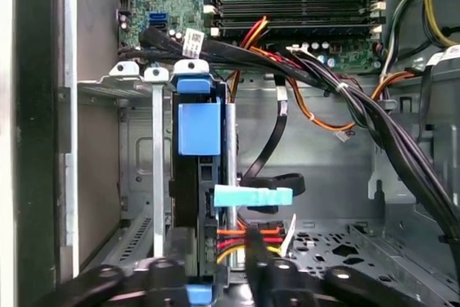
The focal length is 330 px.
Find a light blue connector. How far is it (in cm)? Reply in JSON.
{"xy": [227, 196], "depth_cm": 12.7}
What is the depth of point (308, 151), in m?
0.317
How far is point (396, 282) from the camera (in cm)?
21.3
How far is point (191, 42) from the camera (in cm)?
23.1
